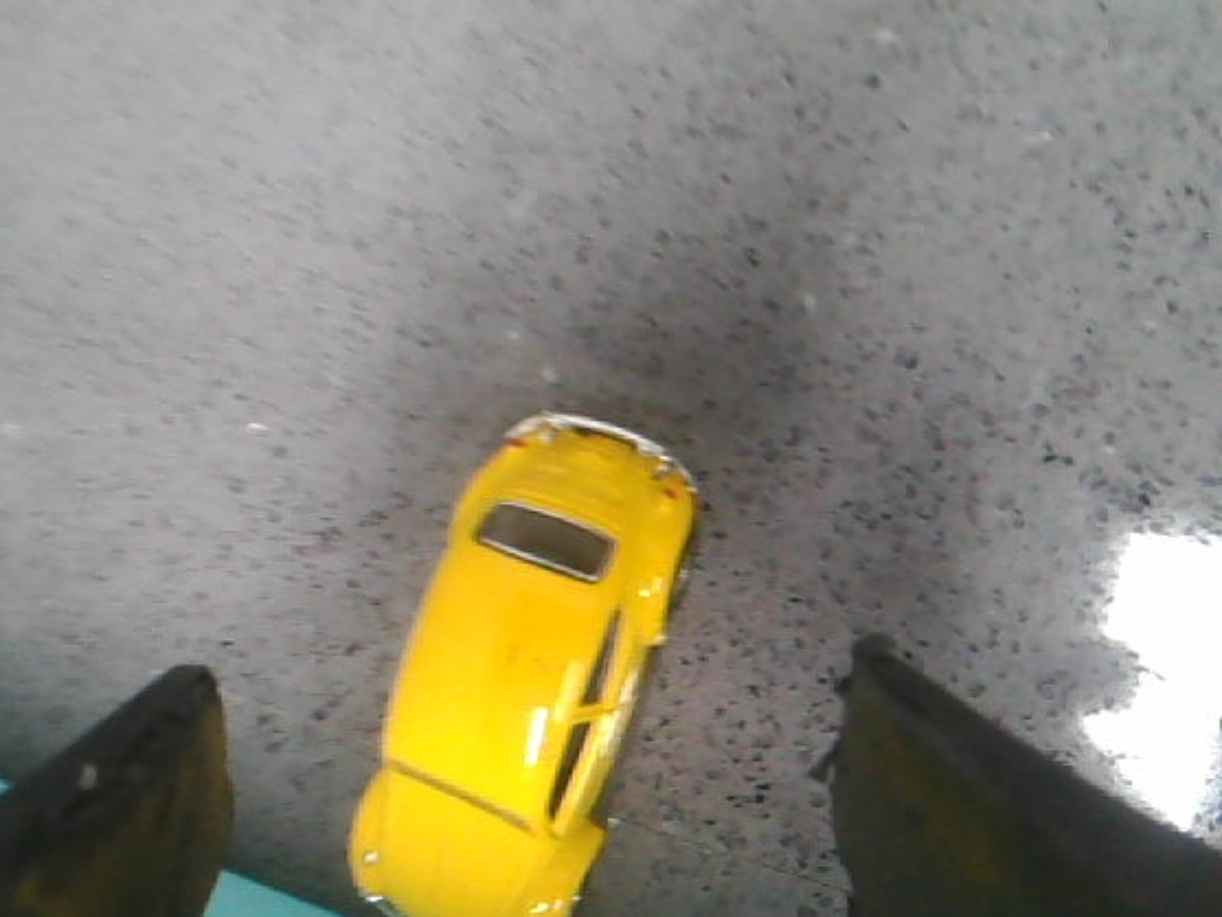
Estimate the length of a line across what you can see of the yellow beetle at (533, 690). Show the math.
True span ≈ 4.2 cm
Opposite edges: (406, 652), (629, 720)
Apparent span = √((629 − 406)² + (720 − 652)²) = 233 px
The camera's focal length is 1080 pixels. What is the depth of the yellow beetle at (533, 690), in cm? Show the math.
Distance = focal length × true span / apparent span = 1080 × 4.2 / 233 = 19.5 cm
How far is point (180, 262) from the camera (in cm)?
25.4
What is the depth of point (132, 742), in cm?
8.8
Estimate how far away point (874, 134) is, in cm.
20.3
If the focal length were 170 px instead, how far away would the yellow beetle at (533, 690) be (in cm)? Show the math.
Distance = focal length × true span / apparent span = 170 × 4.2 / 233 = 3.1 cm
